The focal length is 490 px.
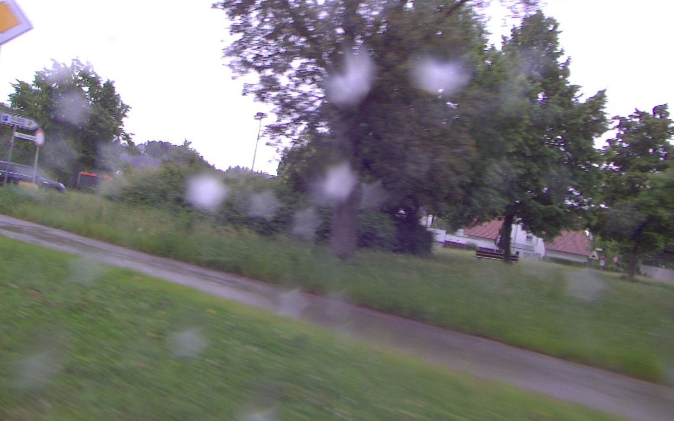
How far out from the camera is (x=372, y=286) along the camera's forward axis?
7.38m

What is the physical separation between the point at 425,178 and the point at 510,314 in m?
3.40

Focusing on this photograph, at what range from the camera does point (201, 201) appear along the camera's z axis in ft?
42.8

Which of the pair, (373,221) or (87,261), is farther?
(373,221)

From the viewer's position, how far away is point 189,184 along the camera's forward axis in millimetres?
13723

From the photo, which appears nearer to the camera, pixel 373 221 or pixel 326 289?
pixel 326 289

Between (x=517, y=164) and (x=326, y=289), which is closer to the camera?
(x=326, y=289)

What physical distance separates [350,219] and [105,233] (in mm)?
5295

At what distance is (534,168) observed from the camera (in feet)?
64.5

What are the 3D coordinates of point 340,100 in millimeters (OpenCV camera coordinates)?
(57, -1796, 8220)

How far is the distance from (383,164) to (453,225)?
14.0 m

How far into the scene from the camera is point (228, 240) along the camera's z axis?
33.6 ft

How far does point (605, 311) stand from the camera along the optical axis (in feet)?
26.8

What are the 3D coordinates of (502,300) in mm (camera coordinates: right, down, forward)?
(2320, 1216, 6950)

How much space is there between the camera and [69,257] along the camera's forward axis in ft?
21.6

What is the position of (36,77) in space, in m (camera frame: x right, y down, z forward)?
(-20.47, -8.75, 32.32)

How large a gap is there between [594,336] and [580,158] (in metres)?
16.0

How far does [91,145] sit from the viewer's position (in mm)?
37364

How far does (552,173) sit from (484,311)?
15.0 metres

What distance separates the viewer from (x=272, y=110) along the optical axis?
9582mm

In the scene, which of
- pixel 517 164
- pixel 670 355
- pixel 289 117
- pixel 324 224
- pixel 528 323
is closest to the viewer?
pixel 670 355

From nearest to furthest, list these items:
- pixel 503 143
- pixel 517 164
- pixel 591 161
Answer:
pixel 503 143 → pixel 517 164 → pixel 591 161

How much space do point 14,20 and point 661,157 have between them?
98.7 ft
